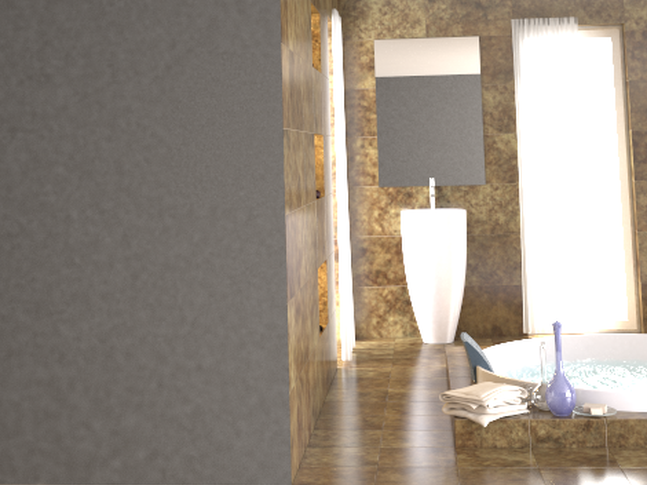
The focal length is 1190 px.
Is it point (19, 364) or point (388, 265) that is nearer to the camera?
point (19, 364)

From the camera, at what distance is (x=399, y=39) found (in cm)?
868

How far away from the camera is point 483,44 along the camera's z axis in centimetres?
863

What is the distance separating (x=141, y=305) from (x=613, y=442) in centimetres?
218

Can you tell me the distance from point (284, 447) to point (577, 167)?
169 inches

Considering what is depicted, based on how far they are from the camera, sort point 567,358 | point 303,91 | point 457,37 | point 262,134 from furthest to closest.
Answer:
point 457,37, point 567,358, point 303,91, point 262,134

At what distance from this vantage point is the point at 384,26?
28.5 feet

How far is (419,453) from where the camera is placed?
18.2 feet

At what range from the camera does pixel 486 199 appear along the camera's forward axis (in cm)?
872

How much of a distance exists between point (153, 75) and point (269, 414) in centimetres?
147

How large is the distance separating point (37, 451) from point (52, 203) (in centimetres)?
101

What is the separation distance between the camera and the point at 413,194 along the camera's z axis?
876cm

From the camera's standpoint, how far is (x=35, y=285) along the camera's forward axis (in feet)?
16.8

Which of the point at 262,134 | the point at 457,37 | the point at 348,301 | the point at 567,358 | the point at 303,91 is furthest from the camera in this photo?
the point at 457,37

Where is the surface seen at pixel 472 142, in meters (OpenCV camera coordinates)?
(1.08, -0.72, 8.69)

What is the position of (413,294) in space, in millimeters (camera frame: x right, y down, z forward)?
(621, 337, 8494)

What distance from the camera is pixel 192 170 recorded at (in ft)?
16.5

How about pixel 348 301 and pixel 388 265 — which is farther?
pixel 388 265

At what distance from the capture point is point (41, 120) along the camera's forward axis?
505 centimetres

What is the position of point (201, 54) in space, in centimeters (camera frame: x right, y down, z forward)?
(-51, -79, 497)

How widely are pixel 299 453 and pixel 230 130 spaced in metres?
1.43

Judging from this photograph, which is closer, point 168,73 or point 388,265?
point 168,73

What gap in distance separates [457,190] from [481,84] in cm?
79
